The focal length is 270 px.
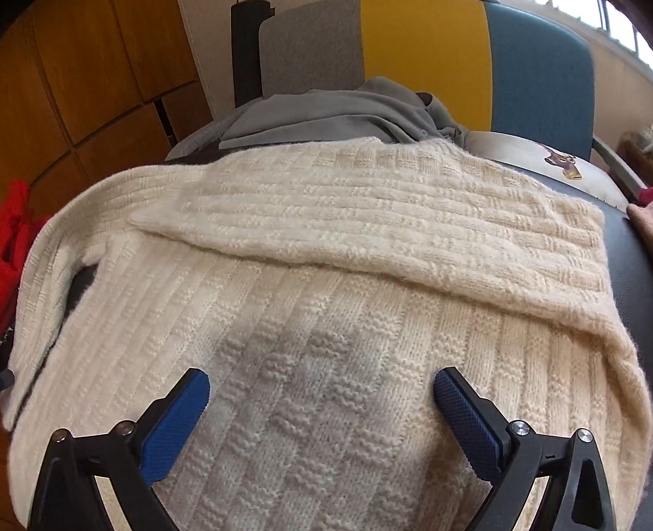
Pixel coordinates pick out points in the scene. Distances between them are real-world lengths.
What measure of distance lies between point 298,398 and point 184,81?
4.516ft

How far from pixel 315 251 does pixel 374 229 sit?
3.9 centimetres

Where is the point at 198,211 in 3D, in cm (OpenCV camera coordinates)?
(-11.3, -5.0, 22.0)

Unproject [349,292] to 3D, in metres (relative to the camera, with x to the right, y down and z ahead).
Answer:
(0.012, 0.014, 0.141)

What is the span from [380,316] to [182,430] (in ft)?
0.332

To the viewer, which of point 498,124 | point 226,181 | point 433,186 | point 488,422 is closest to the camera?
point 488,422

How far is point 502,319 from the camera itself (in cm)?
11.4

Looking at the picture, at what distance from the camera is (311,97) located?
0.623 metres

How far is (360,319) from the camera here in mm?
129

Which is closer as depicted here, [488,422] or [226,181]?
[488,422]

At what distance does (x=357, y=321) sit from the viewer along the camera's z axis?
0.421ft

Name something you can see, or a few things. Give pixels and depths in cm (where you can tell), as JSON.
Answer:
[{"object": "cream knit sweater", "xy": [322, 298], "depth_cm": 14.1}, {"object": "grey garment", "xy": [343, 110], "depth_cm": 55.4}, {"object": "black table", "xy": [641, 263]}]

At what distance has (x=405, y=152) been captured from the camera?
23.7 cm

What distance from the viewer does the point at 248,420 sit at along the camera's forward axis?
0.322 feet

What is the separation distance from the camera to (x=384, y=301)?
134 millimetres

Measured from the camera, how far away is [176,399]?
0.077m

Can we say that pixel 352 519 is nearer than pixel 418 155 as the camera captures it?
Yes

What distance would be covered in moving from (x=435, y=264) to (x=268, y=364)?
0.318ft
